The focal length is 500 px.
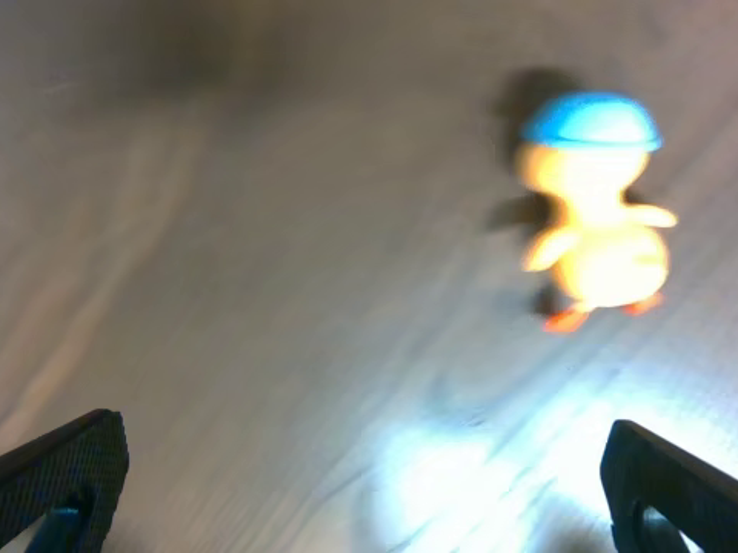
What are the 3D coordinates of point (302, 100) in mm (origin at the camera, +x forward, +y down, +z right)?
(276, -98, -37)

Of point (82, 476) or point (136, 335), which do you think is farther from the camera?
point (136, 335)

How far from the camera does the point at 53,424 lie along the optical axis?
30.1 cm

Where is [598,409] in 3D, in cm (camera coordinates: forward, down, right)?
(28.8, 7.6, 13.1)

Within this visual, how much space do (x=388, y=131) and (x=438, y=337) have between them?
11.9 centimetres

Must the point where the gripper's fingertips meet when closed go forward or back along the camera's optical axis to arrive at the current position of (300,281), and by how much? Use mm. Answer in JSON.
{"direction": "forward", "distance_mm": 192}

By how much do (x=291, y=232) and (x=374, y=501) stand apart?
6.60 inches

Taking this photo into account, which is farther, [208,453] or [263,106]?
[208,453]

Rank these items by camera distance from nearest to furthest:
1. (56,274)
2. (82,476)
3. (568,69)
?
(82,476)
(568,69)
(56,274)

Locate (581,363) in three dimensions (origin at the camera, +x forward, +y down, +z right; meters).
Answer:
(0.286, 0.049, 0.121)

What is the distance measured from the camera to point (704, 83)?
0.875 feet

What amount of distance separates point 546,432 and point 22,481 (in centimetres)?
27.6

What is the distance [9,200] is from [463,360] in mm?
282

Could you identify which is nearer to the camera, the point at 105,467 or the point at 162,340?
the point at 105,467

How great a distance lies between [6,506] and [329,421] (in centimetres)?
23.7

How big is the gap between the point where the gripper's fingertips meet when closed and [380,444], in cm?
21.1

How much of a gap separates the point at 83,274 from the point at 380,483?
8.49 inches

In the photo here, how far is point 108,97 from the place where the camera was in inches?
10.99

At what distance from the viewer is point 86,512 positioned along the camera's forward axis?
0.084 m

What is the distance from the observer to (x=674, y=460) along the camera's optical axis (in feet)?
0.244

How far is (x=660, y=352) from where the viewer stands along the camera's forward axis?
0.929ft

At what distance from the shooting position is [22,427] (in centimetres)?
30.2

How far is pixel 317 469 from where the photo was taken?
11.73 inches

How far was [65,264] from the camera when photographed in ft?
0.952

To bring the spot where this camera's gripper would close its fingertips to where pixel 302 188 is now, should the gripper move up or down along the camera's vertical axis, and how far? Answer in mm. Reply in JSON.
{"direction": "up", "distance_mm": 84}

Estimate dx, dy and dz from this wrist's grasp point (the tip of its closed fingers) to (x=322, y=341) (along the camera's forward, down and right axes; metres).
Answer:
(0.195, 0.003, -0.025)

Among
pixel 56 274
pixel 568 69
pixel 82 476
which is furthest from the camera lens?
pixel 56 274
